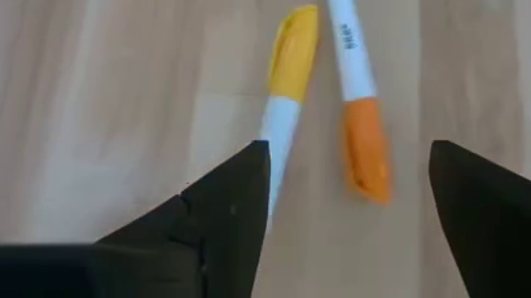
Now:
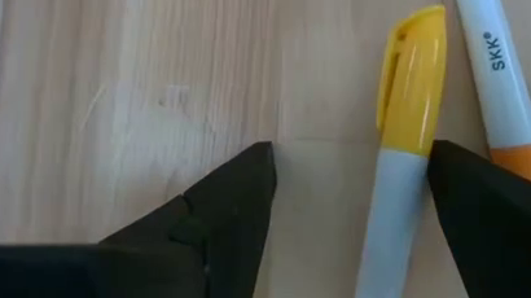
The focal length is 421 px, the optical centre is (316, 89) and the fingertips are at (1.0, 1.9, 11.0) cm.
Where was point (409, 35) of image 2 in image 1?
[294, 25]
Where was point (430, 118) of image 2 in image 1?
[303, 79]
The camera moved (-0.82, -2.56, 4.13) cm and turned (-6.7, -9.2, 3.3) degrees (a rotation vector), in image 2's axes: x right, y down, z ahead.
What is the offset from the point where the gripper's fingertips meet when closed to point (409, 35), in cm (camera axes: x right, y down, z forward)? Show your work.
In image 1: (294, 25)
Lens distortion: small
With the camera's turn undone = (294, 25) rotated by (6.7, 9.2, -3.3) degrees = (357, -27)
Shift in y = -27 - 35 = -62 px
Pixels from centre = -27 - 89 = -116 px
Depth = (focal length * move down - pixels from centre * move ahead) / shift = (421 * (-2.56) - (-116) * 4.13) / (-62) = (-1077.76 - (-479.08)) / (-62) = -598.68 / (-62) = 9.7 cm
Right of the camera = (x - centre x) * depth / focal length = (409 - 316) * 9.7 / 421 = 2.1 cm
Down from the camera = (y - centre y) * depth / focal length = (35 - 89) * 9.7 / 421 = -1.2 cm
From the fingertips = (right, down, depth) - fingertips = (2.1, -1.2, 9.7) - (1.0, 1.9, 11.0) = (1.1, -3.1, -1.3) cm
Between the fingers? no
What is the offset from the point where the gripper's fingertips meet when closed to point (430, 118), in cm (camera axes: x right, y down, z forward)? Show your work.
In image 1: (303, 79)
Lens distortion: small
With the camera's turn undone = (303, 79) rotated by (6.7, 9.2, -3.3) degrees = (369, 28)
Shift in y = 28 - 118 = -90 px
Pixels from centre = 28 - 89 = -61 px
Depth = (focal length * move down - pixels from centre * move ahead) / shift = (421 * (-2.56) - (-61) * 4.13) / (-90) = (-1077.76 - (-251.93)) / (-90) = -825.83 / (-90) = 9.2 cm
Right of the camera = (x - centre x) * depth / focal length = (430 - 316) * 9.2 / 421 = 2.5 cm
Down from the camera = (y - centre y) * depth / focal length = (118 - 89) * 9.2 / 421 = 0.6 cm
From the fingertips = (right, down, depth) - fingertips = (2.5, 0.6, 9.2) - (1.0, 1.9, 11.0) = (1.5, -1.3, -1.8) cm
Between the fingers? maybe
